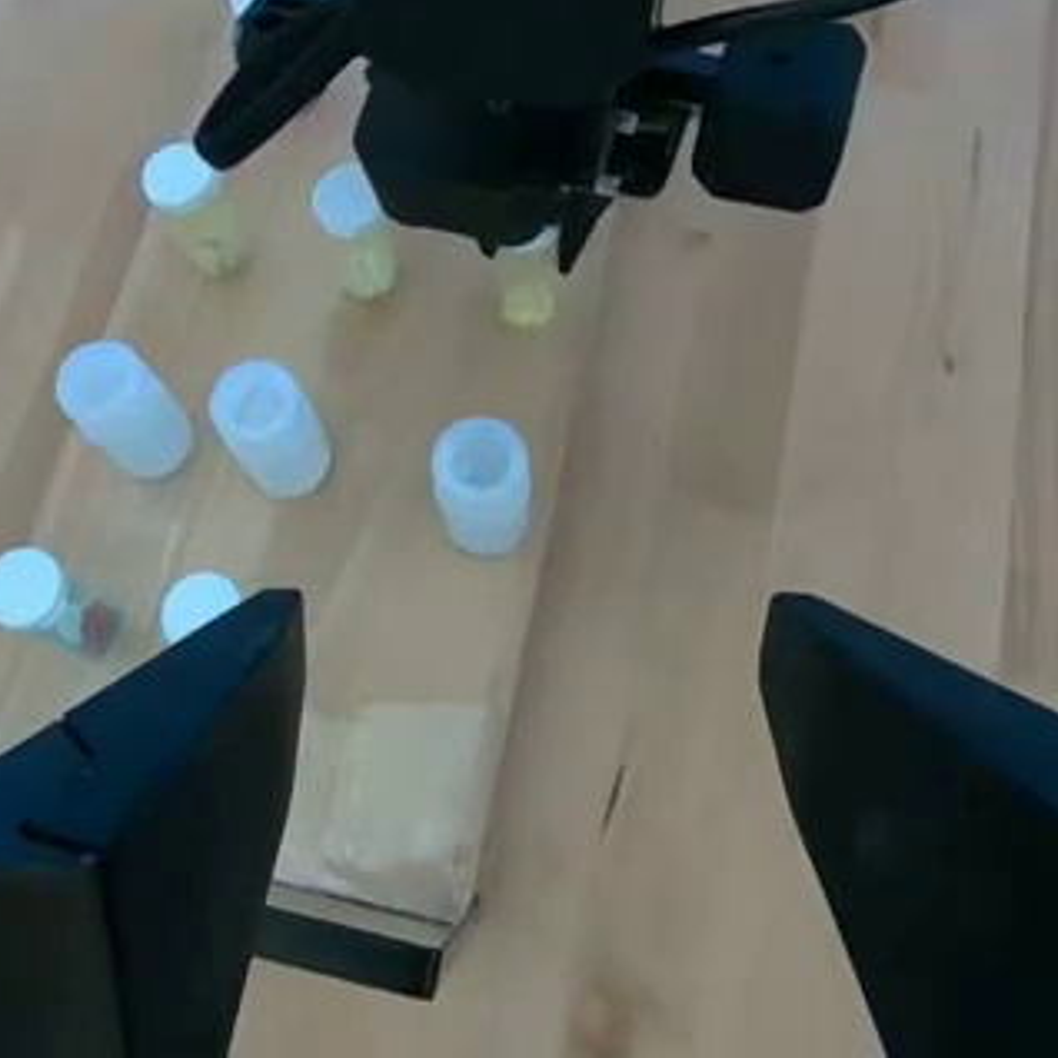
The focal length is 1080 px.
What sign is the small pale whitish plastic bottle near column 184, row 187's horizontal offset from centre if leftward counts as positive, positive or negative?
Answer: positive
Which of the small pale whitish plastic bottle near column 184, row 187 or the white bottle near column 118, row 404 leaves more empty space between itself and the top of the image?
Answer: the white bottle
